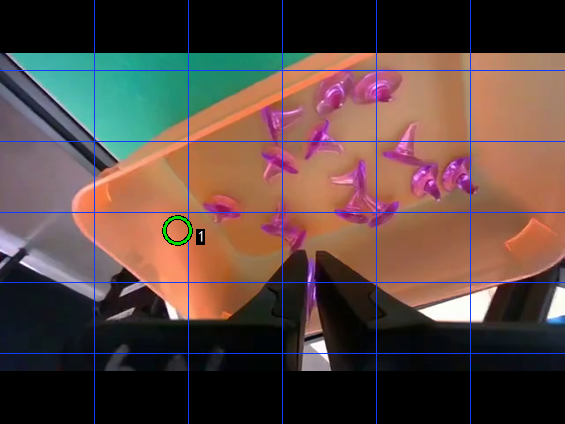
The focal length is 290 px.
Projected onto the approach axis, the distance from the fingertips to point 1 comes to 7 centimeters.
